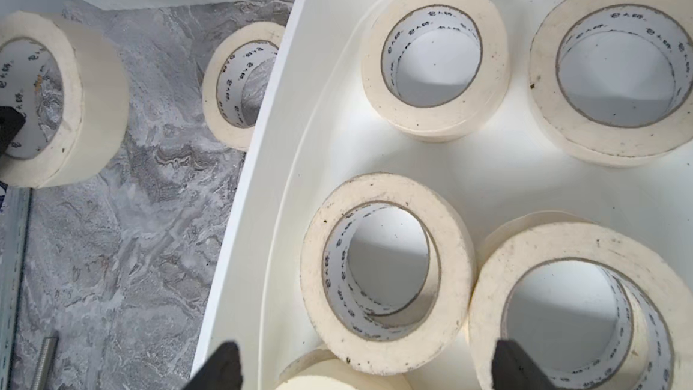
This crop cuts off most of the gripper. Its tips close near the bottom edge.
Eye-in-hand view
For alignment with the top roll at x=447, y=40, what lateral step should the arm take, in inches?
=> 2.6in right.
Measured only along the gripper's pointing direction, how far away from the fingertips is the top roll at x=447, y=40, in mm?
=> Roughly 295mm.
